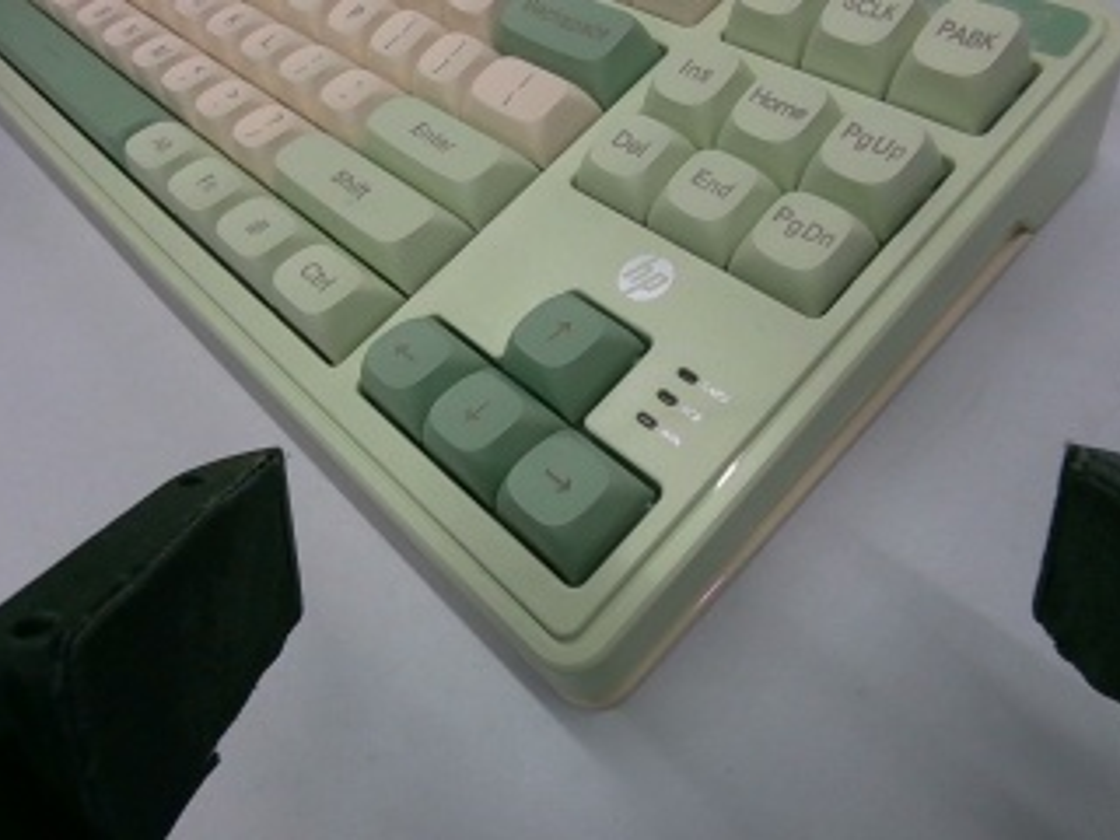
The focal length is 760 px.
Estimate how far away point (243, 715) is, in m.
0.131
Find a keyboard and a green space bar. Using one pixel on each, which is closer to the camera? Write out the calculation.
Keyboard: pixel (582, 239), depth ≈ 14.0 cm
Green space bar: pixel (96, 96), depth ≈ 19.6 cm
Compare the depths: 14.0 < 19.6
Closer to the camera: keyboard
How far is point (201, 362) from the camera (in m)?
0.177
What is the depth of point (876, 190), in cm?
12.2
